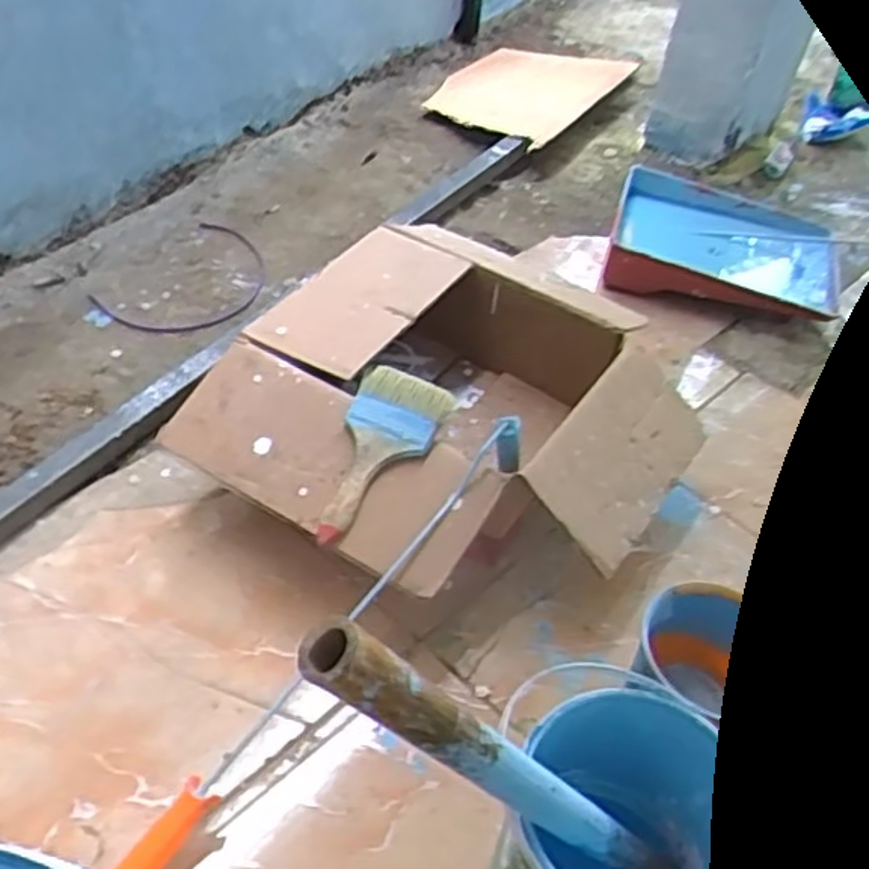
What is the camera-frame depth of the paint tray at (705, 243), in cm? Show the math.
Edge pixels: (613, 225), (838, 277)
True size across the view ~ 37.9 cm
Size in pixels = sqrt((838 - 613)**2 + (277 - 225)**2) = 231 px
Focal length ~ 920 px
Distance = focal length * true size / size in pixels = 920 * 37.9 / 231 = 150.9 cm
